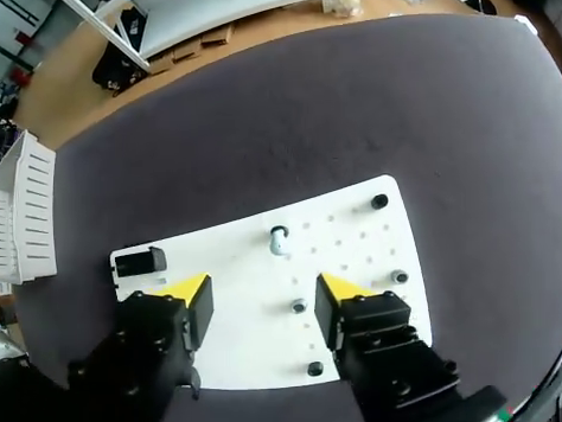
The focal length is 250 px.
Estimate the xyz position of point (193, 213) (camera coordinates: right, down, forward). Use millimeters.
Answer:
(-82, 4, 227)

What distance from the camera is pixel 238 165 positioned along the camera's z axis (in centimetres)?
22.3

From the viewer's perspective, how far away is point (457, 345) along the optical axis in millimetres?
164

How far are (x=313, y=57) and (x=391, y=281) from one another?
0.223 m

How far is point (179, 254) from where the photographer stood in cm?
21.7

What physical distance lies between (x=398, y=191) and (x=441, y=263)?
74 mm

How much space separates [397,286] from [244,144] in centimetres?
18.2

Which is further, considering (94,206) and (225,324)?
(94,206)

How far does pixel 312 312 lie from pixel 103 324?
265 mm

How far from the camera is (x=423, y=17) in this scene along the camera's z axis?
7.86 inches

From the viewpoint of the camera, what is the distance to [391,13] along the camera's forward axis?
954 mm

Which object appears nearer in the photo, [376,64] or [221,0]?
[376,64]

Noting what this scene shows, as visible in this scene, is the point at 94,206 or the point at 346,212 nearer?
the point at 346,212

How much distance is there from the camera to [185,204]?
0.230m

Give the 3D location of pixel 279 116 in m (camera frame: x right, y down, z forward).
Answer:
(-0.001, -0.087, 0.221)

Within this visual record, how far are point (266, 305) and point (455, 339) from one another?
0.589 ft

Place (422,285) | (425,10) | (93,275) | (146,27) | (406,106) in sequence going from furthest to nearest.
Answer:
1. (146,27)
2. (425,10)
3. (93,275)
4. (406,106)
5. (422,285)

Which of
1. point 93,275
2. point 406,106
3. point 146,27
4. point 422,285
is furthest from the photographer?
point 146,27

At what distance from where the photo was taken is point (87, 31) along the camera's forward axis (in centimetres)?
162.0

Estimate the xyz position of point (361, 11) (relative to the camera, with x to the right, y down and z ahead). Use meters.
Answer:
(0.451, -1.059, 0.980)

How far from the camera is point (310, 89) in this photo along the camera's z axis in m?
0.217

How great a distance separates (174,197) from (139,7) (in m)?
1.827

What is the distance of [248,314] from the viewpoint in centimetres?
19.9
